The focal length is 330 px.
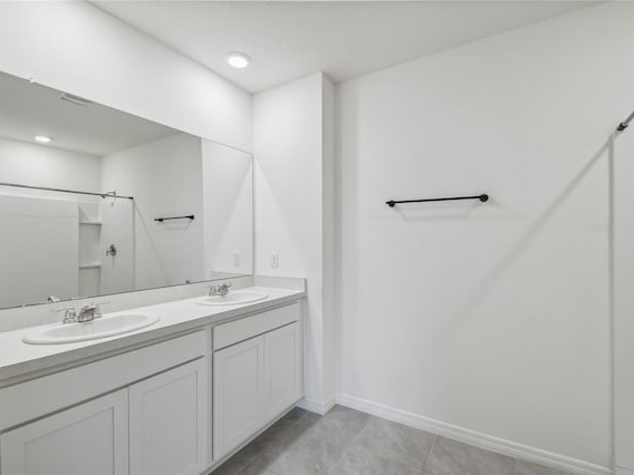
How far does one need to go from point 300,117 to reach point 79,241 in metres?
1.60

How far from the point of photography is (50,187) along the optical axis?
5.49ft

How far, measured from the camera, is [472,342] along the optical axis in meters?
1.99

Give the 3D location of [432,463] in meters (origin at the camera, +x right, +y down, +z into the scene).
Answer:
(0.65, 1.26, 1.82)

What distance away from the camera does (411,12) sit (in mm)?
1777

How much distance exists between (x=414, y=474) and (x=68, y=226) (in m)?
2.23

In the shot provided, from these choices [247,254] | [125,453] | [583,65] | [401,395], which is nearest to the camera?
[125,453]

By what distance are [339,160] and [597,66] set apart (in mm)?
1566

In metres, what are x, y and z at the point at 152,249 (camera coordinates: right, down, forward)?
(-1.01, 0.07, 2.06)

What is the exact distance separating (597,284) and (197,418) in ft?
7.08

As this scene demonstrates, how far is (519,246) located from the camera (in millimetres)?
1861

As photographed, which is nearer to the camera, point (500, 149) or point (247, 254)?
point (500, 149)

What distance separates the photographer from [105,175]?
1862 millimetres

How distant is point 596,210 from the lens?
1.68 metres

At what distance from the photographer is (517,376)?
1861 mm

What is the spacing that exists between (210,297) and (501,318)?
185 cm

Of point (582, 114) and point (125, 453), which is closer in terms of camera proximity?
point (125, 453)

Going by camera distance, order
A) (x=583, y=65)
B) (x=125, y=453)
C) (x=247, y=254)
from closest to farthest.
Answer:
(x=125, y=453) → (x=583, y=65) → (x=247, y=254)

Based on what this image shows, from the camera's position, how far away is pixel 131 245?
197 cm

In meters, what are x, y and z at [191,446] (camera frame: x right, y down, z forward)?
(-0.60, 1.01, 1.60)

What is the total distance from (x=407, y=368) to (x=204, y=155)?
204cm

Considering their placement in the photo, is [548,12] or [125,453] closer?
[125,453]

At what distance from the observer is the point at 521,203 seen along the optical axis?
1.86 meters
